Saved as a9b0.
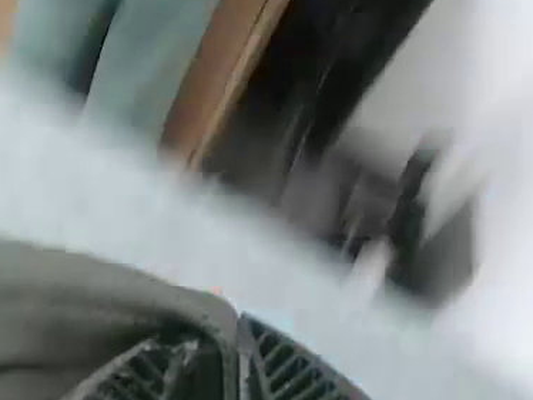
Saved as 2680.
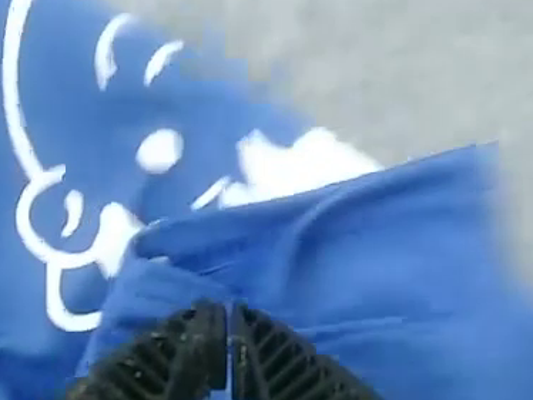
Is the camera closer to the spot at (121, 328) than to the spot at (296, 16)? Yes.
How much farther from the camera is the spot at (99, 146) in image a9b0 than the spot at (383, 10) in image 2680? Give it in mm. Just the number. 370
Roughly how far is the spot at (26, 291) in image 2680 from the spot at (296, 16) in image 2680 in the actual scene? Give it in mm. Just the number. 112
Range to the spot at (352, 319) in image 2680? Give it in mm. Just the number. 170
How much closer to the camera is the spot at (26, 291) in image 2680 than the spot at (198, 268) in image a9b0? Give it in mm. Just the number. 349
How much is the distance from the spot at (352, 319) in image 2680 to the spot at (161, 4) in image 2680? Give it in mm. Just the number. 106
